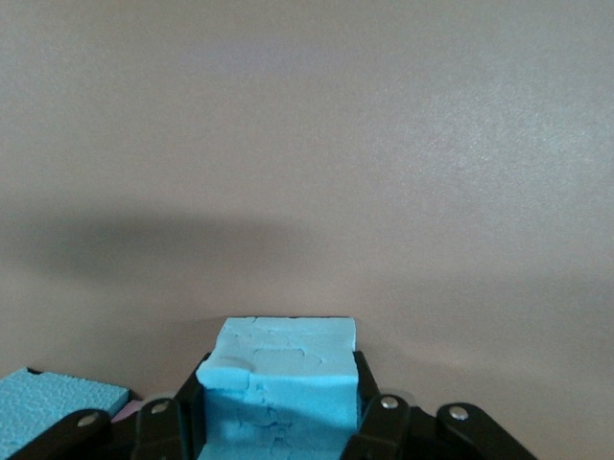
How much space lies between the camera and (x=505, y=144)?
171 mm

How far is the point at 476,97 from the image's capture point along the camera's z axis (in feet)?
0.56

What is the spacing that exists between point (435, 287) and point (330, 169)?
7.6cm

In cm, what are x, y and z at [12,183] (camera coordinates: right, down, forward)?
(-14.9, -2.4, 18.5)

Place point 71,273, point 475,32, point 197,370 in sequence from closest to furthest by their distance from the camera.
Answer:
point 197,370, point 475,32, point 71,273

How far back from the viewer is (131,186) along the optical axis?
7.16 inches

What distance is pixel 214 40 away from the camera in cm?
17.3

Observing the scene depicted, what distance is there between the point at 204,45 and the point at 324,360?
0.493 feet

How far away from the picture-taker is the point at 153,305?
0.19 meters

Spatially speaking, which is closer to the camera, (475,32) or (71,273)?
(475,32)

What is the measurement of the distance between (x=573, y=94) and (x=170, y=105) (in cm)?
18.7

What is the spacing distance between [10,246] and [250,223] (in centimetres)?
12.6

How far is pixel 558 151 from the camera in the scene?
0.17m

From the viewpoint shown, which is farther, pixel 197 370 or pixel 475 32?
pixel 475 32

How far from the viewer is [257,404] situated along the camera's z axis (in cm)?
12.6

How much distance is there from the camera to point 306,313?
184 mm

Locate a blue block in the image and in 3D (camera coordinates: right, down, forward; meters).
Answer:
(284, 375), at (-0.009, 0.049, 0.126)

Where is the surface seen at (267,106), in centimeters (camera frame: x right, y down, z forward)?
(-2.0, -5.9, 17.4)
